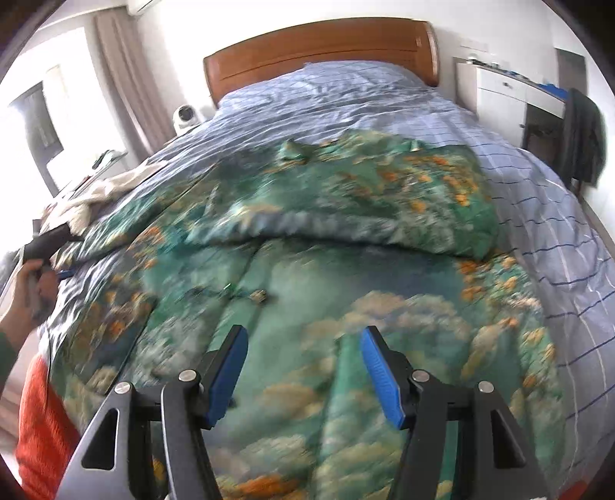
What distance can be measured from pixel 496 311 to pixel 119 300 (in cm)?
38.0

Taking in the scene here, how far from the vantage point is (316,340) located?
149mm

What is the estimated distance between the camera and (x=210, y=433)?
0.115 meters

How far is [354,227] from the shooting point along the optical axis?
208mm

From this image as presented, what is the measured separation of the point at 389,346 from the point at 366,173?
21.3 centimetres

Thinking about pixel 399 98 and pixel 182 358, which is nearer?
pixel 182 358

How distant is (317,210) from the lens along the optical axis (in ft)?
0.743

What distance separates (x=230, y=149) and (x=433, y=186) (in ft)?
1.750

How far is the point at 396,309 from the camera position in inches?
5.89

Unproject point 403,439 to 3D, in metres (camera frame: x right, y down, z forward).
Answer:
(0.053, 0.093, 0.091)

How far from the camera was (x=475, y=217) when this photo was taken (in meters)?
0.190

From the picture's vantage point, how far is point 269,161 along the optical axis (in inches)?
15.63

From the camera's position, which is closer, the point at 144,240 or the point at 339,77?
the point at 144,240

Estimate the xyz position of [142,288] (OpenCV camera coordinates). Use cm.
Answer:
(-19.0, 2.7, 22.9)

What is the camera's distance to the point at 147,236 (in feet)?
0.989

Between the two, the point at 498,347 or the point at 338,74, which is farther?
the point at 338,74

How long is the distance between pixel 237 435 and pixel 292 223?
0.188 metres

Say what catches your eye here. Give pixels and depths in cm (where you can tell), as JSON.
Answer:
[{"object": "blue checked bedcover", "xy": [557, 239]}, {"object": "cream cloth", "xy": [112, 185], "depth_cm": 55.7}, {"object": "white cabinet", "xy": [507, 92]}, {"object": "wooden headboard", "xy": [319, 50]}, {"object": "large green garment", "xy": [346, 277], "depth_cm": 18.0}]
